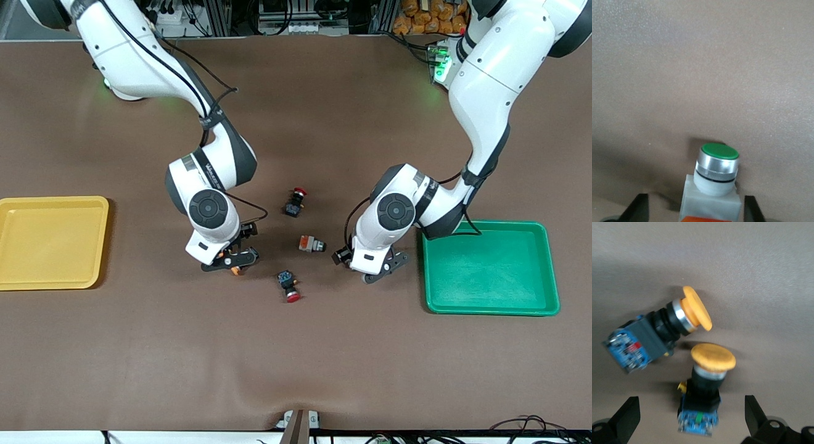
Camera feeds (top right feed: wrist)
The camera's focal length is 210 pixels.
> the move, not forward, that aims the claw at the green cap at 719,150? Reply in plain English.
The sideways and vertical offset from the gripper's axis to the green cap at 719,150 is 17 mm right and 52 mm up.
